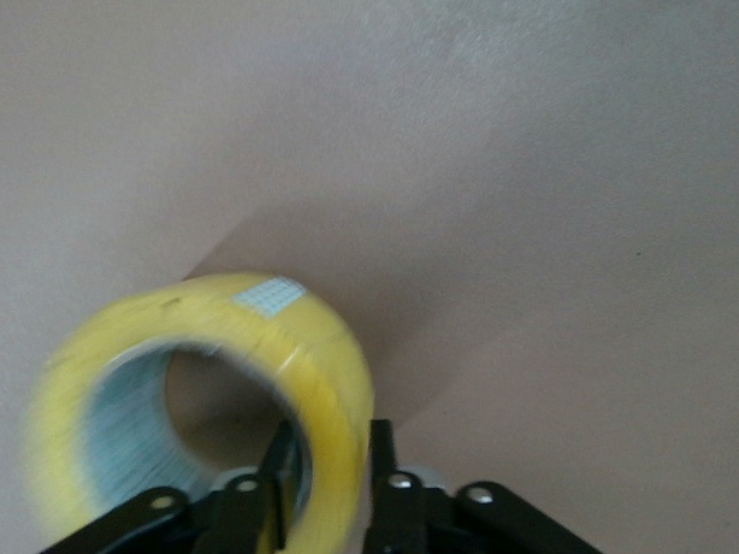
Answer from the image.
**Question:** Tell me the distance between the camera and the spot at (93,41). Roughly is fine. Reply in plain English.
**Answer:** The spot at (93,41) is at a depth of 172 millimeters.

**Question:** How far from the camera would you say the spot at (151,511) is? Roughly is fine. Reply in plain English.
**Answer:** The distance between the lens and the spot at (151,511) is 104 millimeters.

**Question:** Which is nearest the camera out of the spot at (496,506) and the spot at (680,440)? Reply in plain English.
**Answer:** Depth-wise, of the spot at (496,506) and the spot at (680,440), the nearer is the spot at (496,506).

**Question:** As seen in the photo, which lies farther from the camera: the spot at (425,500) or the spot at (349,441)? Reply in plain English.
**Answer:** Between the spot at (425,500) and the spot at (349,441), the one lying at greater depth is the spot at (349,441).

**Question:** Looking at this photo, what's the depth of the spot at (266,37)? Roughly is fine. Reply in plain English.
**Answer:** The distance from the camera to the spot at (266,37) is 171 millimeters.

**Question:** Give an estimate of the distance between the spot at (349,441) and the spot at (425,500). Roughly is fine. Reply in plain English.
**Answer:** The distance from the spot at (349,441) to the spot at (425,500) is 30 millimeters.

